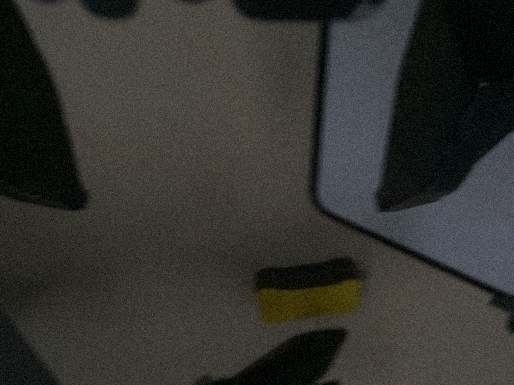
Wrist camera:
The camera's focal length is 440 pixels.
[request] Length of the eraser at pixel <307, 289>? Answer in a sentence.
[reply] That's around 67 mm.
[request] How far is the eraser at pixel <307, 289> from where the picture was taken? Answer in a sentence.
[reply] Its depth is about 280 mm.
